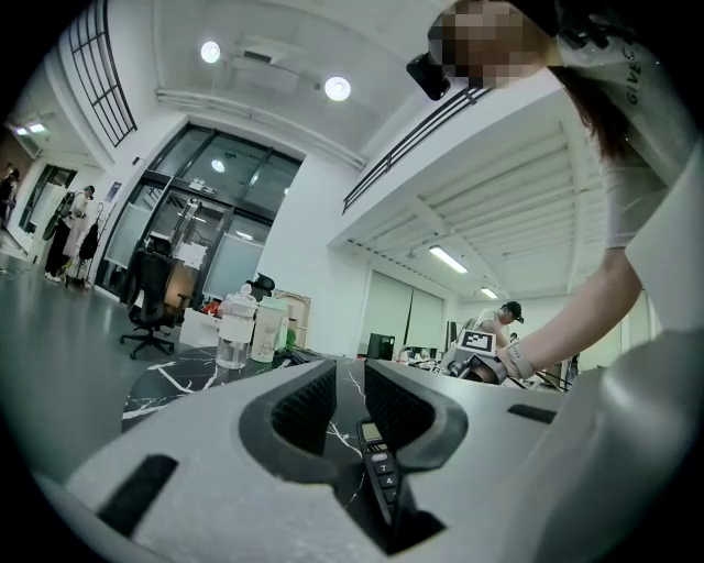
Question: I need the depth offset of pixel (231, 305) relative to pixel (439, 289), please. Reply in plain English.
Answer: Something like -4.85 m.

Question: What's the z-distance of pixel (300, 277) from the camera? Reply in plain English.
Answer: Looks like 3.15 m.

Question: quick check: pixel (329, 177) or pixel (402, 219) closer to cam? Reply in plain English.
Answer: I'd say pixel (402, 219).

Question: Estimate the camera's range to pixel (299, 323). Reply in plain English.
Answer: 2.92 m from the camera.

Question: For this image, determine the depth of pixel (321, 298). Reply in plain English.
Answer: Estimated at 3.31 m.

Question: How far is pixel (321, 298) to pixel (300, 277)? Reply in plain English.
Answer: About 0.59 m, straight-line.

